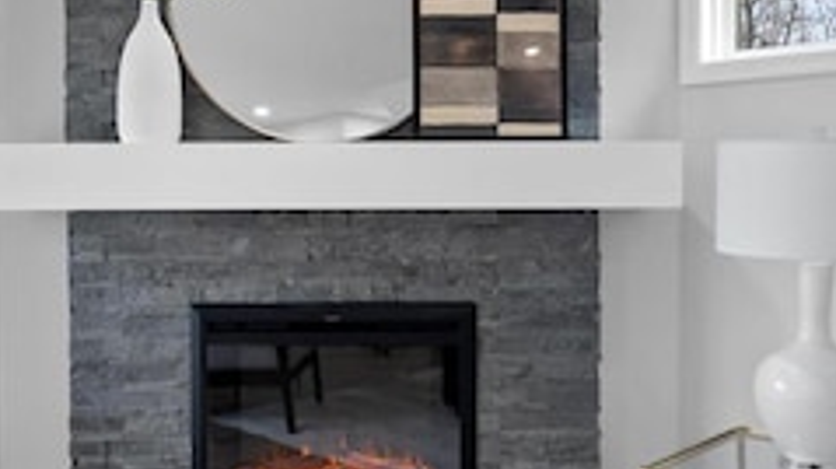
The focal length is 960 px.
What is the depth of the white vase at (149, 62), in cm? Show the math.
Edge pixels: (149, 0), (149, 144)
True size ≈ 39.7 cm
Size in pixels = 144 - 0 = 144 px
Depth = focal length * true size / size in pixels = 960 * 39.7 / 144 = 264.7 cm
